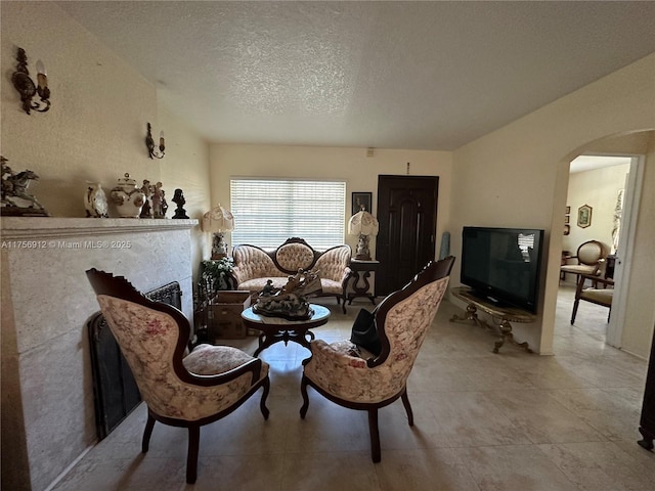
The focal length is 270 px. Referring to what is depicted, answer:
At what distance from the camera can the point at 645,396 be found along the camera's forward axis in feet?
5.54

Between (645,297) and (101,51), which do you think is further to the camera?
(645,297)

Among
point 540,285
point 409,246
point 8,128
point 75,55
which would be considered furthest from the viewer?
point 409,246

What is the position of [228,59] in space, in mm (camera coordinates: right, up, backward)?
(-746, 1404, -2059)

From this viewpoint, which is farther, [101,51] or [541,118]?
[541,118]

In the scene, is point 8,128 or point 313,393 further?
point 313,393

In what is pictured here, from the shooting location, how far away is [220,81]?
2400mm

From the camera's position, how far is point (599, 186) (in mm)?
5738

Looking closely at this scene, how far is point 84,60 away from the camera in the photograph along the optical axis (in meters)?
1.78

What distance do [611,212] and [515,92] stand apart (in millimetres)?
4946

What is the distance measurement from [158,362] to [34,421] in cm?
67

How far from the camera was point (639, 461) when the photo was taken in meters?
1.57

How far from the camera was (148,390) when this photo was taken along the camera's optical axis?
1379mm

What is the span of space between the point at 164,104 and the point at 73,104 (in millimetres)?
1407

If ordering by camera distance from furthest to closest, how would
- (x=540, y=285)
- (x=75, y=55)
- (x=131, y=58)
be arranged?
(x=540, y=285)
(x=131, y=58)
(x=75, y=55)

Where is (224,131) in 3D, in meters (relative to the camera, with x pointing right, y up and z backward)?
(-1.45, 1.60, -3.83)

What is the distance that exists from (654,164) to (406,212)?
9.34 feet

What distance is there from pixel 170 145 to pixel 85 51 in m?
1.38

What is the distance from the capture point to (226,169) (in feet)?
15.0

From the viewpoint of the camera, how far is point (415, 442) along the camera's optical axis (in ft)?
5.53

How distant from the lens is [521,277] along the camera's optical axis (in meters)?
2.84

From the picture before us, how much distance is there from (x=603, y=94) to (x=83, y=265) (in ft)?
13.0

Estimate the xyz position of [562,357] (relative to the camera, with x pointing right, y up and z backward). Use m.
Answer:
(2.39, -1.14, -2.78)
